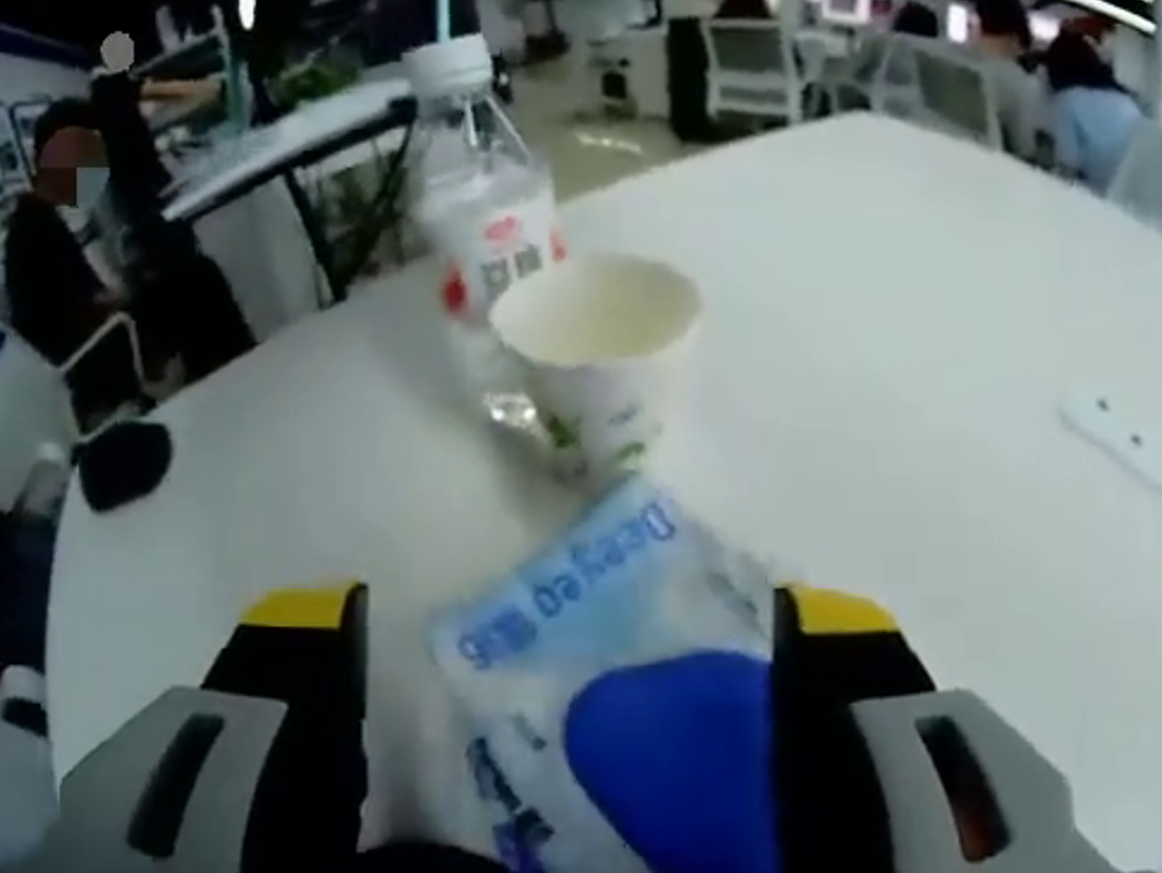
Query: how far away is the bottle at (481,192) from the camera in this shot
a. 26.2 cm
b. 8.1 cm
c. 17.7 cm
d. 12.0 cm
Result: c.
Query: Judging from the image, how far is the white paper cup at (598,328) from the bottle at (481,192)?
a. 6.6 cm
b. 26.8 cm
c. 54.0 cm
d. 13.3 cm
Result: a.
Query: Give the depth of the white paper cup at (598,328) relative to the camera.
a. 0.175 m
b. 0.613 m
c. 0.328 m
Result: a.
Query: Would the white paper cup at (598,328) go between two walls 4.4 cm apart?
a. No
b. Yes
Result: a.
